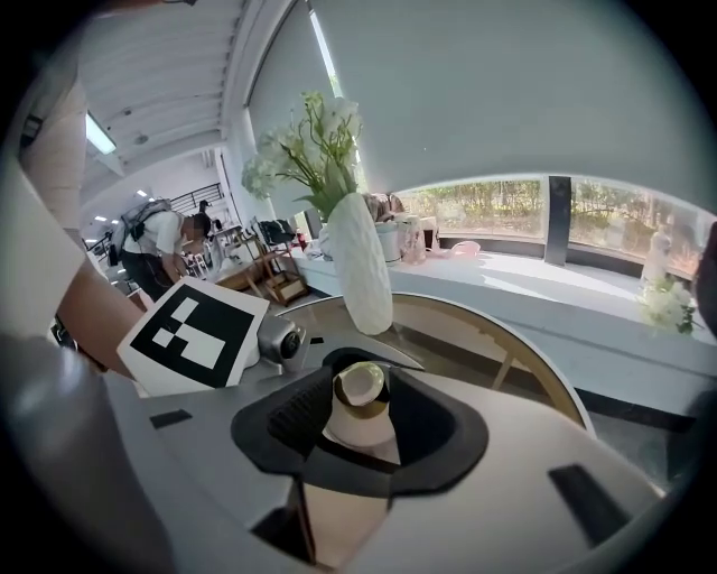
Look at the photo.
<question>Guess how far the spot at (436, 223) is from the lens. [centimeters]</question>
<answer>Roughly 65.8 centimeters from the viewpoint.</answer>
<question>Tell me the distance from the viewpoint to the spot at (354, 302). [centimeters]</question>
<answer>Maybe 23.9 centimeters.</answer>
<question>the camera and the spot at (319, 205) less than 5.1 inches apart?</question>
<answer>no</answer>
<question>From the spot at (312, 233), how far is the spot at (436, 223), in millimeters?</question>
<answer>The distance is about 1270 millimeters.</answer>
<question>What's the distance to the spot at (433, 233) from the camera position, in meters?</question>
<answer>0.654 meters or so.</answer>
